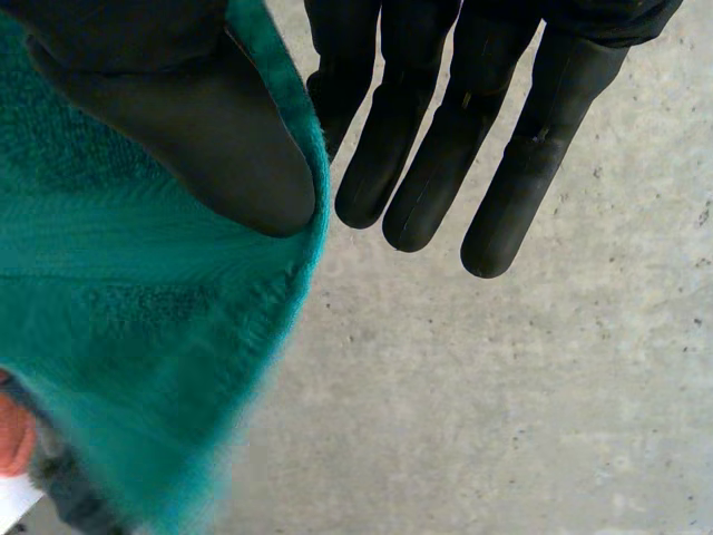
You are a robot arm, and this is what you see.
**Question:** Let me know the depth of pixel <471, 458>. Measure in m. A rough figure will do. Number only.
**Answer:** 0.83

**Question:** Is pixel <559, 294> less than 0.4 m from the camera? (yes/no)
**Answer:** No

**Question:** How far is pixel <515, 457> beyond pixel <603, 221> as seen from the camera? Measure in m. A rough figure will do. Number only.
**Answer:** 0.14

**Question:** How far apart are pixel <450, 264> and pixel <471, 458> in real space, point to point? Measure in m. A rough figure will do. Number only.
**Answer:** 0.39

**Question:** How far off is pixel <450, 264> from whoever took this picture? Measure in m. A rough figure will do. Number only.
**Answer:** 0.73

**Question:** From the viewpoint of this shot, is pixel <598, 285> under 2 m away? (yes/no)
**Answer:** Yes

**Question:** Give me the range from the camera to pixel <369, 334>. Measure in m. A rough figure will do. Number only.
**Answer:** 0.78

